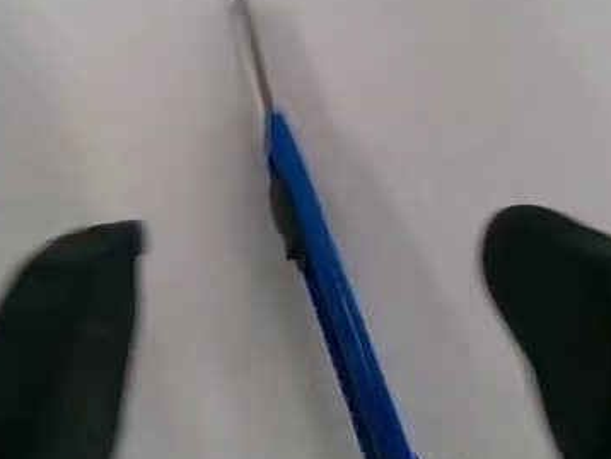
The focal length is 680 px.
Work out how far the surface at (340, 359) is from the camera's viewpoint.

12.1 centimetres

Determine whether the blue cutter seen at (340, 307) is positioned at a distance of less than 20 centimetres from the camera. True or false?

true

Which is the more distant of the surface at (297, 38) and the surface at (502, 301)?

the surface at (297, 38)

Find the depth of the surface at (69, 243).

8.5 centimetres

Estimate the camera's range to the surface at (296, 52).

18.0 centimetres

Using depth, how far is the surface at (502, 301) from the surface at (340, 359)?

3.3 centimetres

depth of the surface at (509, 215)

9.8 centimetres

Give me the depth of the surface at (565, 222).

9.0 centimetres

